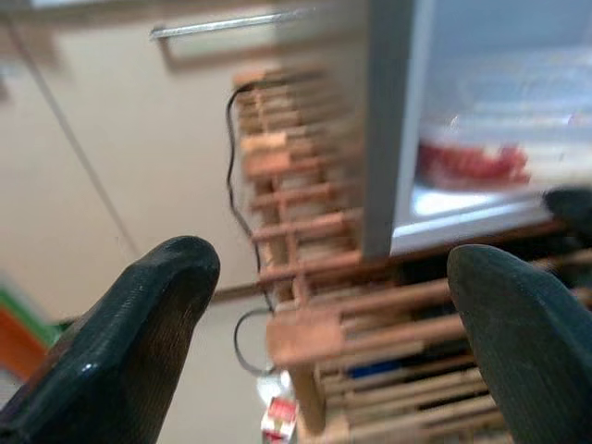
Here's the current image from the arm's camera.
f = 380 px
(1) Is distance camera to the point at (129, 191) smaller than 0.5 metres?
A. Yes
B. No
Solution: B
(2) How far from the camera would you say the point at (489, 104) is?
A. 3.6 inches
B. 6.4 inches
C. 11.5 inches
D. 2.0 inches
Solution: C
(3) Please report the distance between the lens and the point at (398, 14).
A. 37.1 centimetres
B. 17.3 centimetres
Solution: B
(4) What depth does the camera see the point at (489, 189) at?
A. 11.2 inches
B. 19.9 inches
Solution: A
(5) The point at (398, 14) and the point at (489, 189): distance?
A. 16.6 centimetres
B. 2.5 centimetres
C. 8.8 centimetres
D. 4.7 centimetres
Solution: A
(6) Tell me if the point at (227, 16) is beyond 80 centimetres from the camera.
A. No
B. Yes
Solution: A
